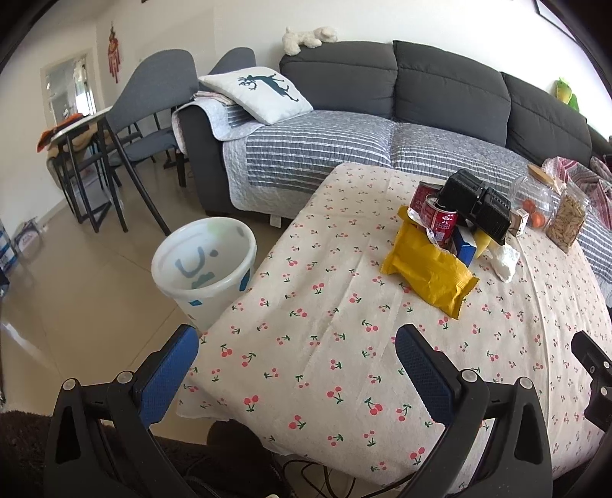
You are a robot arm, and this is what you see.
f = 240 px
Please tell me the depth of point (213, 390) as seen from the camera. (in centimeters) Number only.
19.4
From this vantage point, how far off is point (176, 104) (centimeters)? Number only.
70.4
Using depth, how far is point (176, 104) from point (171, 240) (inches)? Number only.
27.9
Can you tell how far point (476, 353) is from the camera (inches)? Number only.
7.4
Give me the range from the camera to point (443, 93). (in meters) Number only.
0.705
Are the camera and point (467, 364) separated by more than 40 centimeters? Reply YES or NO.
NO
